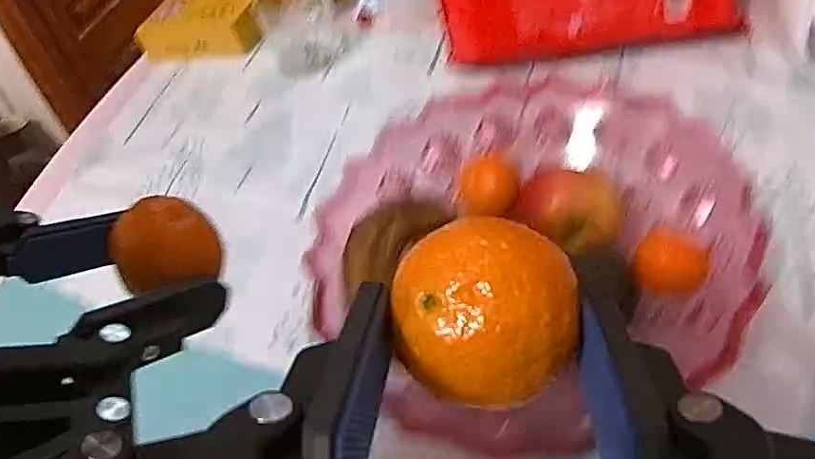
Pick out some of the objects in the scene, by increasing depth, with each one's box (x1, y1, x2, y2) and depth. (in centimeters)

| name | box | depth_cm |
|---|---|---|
| brown kiwi | [343, 200, 455, 298] | 32.8 |
| red apple | [511, 169, 623, 253] | 35.3 |
| pink plastic plate | [306, 78, 769, 459] | 38.1 |

